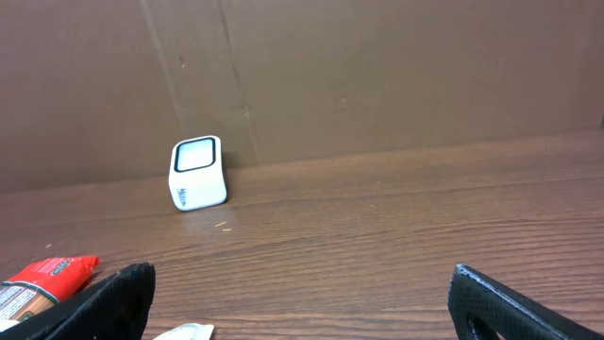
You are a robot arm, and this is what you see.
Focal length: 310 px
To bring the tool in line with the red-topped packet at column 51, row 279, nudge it left.
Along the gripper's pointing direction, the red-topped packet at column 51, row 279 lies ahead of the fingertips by 19.7 cm.
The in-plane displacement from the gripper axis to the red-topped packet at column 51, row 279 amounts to 29.3 cm to the left and 19.5 cm down.
